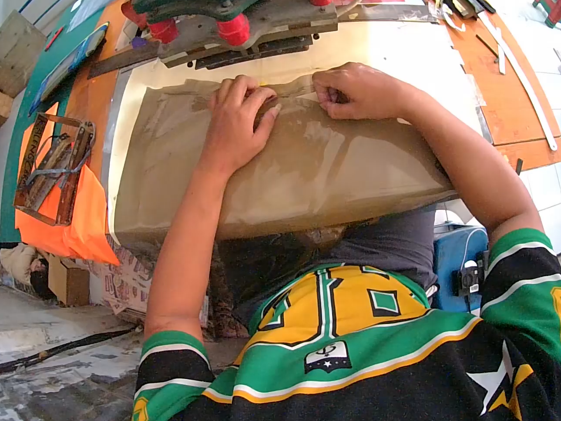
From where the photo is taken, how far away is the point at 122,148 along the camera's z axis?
0.450m

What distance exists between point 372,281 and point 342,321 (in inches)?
3.79

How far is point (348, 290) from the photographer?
14.80 inches

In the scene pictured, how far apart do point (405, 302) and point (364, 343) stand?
141 mm

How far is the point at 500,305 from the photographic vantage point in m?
0.205

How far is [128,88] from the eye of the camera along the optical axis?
1.556 ft

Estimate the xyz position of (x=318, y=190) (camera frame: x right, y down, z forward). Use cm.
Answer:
(5.6, -2.8, 38.5)

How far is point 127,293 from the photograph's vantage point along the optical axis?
3.350 ft

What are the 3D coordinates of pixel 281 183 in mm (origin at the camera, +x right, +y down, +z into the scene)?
(2, -40, 394)

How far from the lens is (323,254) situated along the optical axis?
0.491 m

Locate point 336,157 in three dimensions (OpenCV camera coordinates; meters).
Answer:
(0.083, -0.077, 0.383)

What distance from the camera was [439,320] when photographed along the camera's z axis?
25.1 centimetres

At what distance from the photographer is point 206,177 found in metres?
0.359

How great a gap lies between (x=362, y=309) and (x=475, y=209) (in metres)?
0.215

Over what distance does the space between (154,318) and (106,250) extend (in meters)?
0.239

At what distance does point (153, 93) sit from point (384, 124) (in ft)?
1.430

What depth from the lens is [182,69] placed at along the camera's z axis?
1.492 feet

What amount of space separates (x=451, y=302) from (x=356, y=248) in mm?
384
